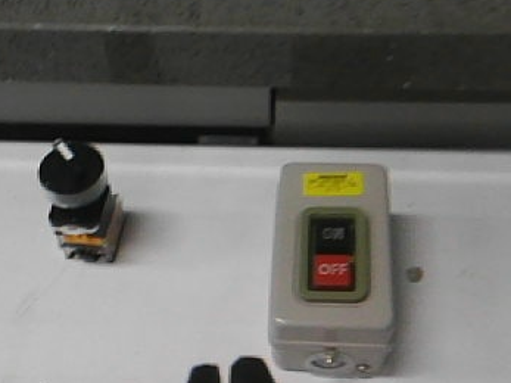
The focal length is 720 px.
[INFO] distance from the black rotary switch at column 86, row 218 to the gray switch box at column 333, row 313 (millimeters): 141
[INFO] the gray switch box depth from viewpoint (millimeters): 332
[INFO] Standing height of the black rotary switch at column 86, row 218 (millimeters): 77
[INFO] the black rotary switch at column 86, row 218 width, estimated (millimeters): 34
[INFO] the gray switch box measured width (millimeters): 56
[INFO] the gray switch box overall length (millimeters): 108
